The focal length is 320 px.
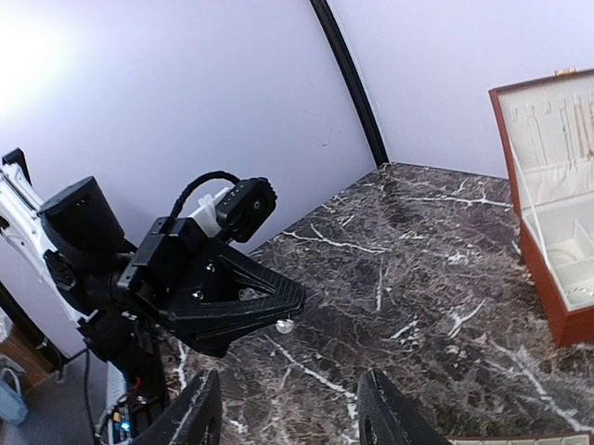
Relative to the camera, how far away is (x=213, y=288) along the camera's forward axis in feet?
0.660

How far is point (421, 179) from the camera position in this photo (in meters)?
0.668

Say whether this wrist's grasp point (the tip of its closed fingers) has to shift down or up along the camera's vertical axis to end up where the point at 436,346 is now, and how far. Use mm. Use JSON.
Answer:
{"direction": "down", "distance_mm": 90}

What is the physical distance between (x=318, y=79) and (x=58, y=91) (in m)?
0.616

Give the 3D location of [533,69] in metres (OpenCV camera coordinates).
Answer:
(0.404, -0.254, 0.373)

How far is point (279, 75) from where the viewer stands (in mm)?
710

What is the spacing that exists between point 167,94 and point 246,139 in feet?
0.684

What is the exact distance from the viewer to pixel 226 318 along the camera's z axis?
181 mm

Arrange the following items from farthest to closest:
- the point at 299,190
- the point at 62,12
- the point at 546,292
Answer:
1. the point at 299,190
2. the point at 62,12
3. the point at 546,292

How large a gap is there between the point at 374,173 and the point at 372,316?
0.480 meters

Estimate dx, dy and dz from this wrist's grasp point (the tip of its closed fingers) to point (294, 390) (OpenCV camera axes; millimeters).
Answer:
(8, 153, 259)

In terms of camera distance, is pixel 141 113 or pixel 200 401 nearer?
pixel 200 401

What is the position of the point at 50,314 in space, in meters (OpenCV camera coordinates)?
(-0.550, 0.212, 0.575)

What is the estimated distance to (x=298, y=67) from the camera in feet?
2.382

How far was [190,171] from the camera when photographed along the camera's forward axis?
0.670 metres

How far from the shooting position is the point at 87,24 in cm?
48.6

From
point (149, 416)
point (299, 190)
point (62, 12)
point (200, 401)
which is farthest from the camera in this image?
point (299, 190)

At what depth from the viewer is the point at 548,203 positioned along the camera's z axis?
1.093ft

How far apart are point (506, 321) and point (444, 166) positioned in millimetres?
482

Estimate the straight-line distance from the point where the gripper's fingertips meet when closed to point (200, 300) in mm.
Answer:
111

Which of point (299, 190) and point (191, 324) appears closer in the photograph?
point (191, 324)

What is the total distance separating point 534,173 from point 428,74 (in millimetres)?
354

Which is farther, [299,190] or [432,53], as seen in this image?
[299,190]

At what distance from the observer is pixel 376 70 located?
0.707 metres

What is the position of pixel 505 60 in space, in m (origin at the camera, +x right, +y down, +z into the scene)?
(0.375, -0.281, 0.411)

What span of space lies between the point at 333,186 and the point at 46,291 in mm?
765

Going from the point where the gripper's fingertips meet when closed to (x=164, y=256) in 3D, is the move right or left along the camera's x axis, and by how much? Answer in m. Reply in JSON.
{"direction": "left", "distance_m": 0.079}
